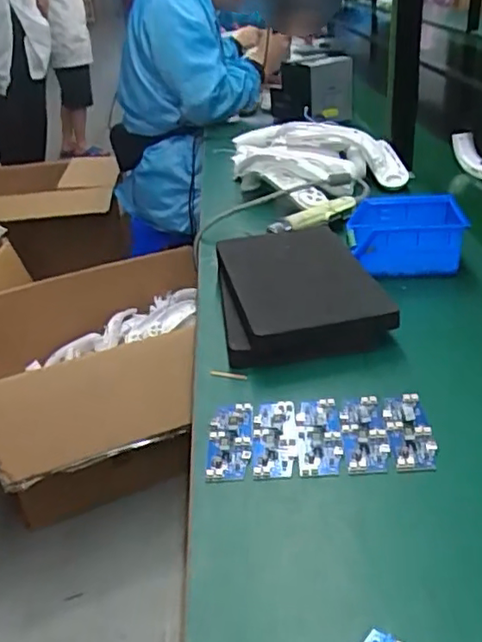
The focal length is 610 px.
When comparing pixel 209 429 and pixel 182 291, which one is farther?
pixel 182 291

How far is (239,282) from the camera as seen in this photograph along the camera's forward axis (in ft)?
2.236

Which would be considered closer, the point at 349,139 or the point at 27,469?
the point at 349,139

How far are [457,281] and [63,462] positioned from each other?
0.850 meters

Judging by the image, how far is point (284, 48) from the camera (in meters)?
1.590

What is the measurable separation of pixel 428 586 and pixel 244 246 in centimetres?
49.5

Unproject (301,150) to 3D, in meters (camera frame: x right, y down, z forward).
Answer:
(0.113, -0.318, 1.128)

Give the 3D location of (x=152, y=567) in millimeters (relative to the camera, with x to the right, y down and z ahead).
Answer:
(-185, 516, 1281)

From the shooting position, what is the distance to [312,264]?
2.272ft

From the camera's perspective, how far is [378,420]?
1.739ft

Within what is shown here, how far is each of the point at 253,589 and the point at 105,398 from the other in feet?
3.012

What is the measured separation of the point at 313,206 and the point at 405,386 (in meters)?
0.455

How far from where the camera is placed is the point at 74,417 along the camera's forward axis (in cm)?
125.4

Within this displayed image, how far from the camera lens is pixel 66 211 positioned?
6.728 ft

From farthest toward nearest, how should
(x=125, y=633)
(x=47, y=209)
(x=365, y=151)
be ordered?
1. (x=47, y=209)
2. (x=125, y=633)
3. (x=365, y=151)

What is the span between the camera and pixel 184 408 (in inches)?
49.67

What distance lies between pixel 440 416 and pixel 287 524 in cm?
17.1

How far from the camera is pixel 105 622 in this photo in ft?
3.946

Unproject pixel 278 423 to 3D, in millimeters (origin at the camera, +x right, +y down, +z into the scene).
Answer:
(33, 91, 538)

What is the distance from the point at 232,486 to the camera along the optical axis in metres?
0.486

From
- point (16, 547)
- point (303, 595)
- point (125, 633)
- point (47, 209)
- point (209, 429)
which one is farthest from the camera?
point (47, 209)

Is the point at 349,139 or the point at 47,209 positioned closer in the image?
the point at 349,139

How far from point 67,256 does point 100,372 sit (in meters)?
0.751
